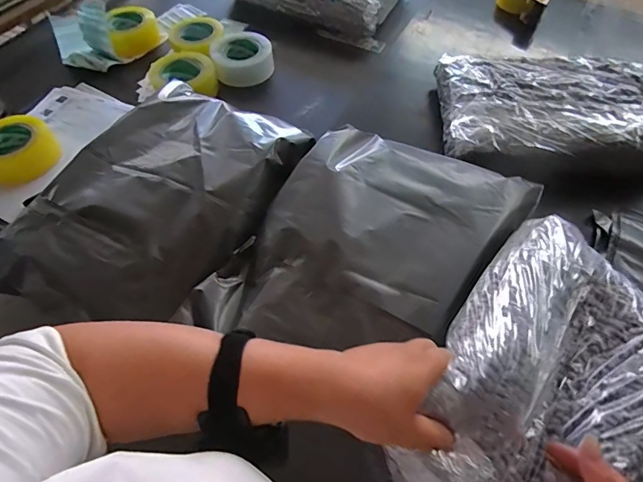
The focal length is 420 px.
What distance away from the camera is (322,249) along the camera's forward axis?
52.1 centimetres

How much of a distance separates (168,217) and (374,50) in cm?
64.6

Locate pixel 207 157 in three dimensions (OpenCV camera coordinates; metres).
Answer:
(-0.167, -0.122, 0.616)

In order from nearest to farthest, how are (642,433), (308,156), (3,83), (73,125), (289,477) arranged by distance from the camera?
(642,433) → (289,477) → (308,156) → (73,125) → (3,83)

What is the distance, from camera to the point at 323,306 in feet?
1.621

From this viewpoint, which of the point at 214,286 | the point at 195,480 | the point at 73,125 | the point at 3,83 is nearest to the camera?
the point at 195,480

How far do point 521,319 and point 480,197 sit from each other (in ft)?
0.756

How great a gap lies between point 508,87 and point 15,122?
0.887m

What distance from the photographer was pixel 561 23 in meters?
1.007

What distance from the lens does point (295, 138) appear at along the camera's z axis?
64.2 cm

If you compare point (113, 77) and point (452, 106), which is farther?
point (113, 77)

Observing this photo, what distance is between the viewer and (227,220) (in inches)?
22.74

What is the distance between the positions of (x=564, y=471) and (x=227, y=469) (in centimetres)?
29.5

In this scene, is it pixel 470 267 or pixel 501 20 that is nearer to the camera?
pixel 470 267

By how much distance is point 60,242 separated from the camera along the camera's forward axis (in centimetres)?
57.2

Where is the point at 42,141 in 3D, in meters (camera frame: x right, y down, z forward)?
(-0.501, -0.180, 0.767)

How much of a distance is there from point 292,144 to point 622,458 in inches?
21.24

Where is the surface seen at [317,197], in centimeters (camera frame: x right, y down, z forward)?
(-0.5, -5.9, 56.0)

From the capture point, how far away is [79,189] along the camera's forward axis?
2.009ft

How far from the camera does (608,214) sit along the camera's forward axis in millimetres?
669

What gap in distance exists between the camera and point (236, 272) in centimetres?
56.2

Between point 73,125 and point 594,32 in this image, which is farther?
point 594,32

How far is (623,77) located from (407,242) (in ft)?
1.851
